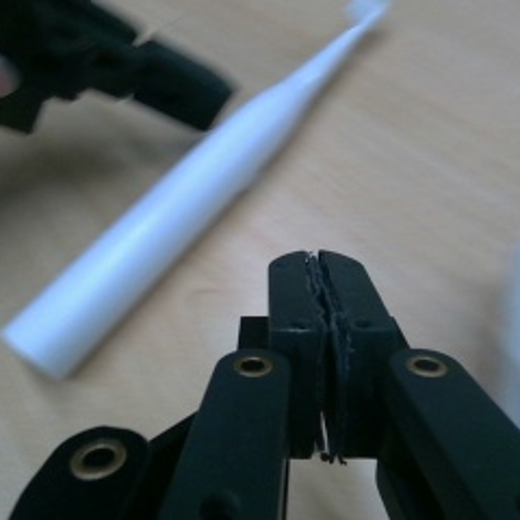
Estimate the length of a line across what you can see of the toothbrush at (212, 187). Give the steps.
Physical size ~ 2.5 cm
Edge pixels: (184, 157), (229, 204)
Apparent size = sqrt((229 - 184)**2 + (204 - 157)**2) = 65 px
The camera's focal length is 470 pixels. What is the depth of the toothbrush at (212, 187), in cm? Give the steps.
Depth = focal length * physical size / apparent size = 470 * 2.5 / 65 = 18.1 cm
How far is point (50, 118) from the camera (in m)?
0.242
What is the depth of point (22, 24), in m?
0.136
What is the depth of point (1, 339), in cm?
17.1
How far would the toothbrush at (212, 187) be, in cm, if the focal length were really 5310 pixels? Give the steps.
Depth = focal length * physical size / apparent size = 5310 * 2.5 / 65 = 204.2 cm
